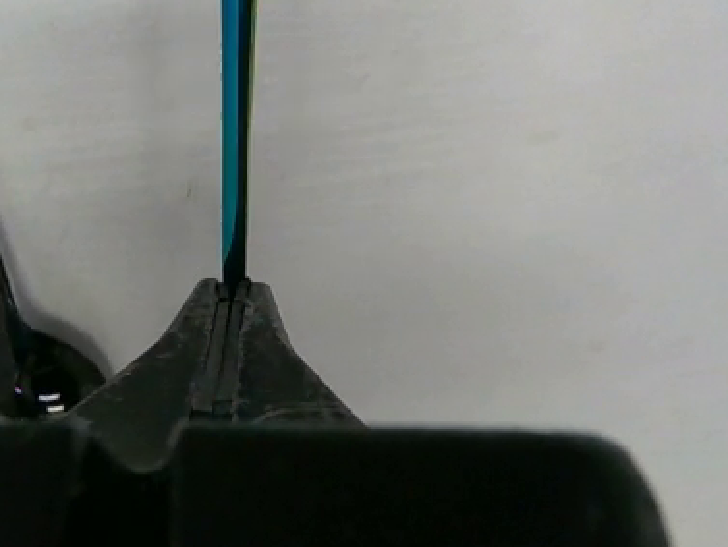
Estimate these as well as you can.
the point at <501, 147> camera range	23 centimetres.
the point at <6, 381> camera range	22 centimetres.
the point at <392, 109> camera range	21 centimetres.
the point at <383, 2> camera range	20 centimetres.
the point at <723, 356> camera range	28 centimetres.
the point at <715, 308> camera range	27 centimetres.
